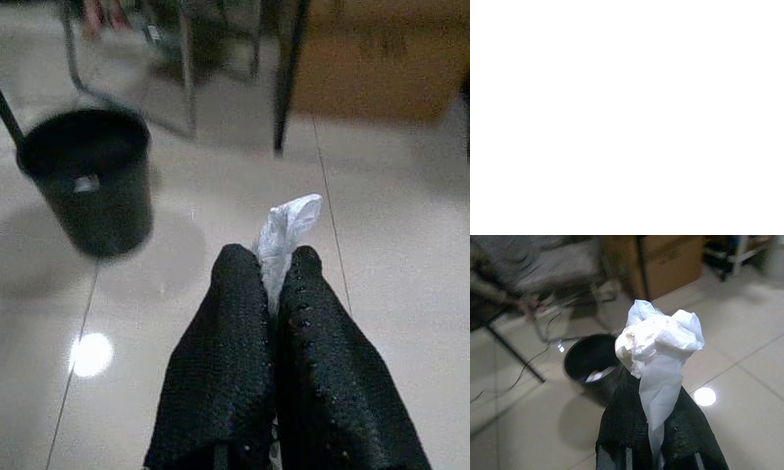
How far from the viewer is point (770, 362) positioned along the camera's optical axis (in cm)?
85.3

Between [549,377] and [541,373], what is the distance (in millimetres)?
65

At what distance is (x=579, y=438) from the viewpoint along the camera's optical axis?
32.54 inches

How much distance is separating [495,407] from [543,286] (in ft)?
2.135

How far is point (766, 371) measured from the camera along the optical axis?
2.735ft

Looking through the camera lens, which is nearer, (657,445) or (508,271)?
(657,445)

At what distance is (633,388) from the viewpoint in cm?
6.6

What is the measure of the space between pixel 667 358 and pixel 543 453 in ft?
3.074

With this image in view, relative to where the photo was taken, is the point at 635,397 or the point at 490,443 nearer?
the point at 635,397

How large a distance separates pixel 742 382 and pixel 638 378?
903 millimetres

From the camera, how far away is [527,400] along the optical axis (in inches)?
38.60

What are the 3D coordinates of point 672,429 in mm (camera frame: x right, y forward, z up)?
(14, 60, -23)

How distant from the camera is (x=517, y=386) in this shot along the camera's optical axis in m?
1.060

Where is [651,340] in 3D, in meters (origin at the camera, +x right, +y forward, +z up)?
(0.008, 0.065, 0.004)

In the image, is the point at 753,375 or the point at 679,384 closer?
the point at 679,384

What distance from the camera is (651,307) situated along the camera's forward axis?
0.088m

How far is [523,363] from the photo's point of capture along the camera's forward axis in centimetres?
89.7

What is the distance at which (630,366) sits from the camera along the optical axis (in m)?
0.072

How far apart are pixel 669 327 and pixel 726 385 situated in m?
0.878

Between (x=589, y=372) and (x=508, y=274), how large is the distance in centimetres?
58.6

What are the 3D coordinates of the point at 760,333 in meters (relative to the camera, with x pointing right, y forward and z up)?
(0.638, 0.947, 0.092)
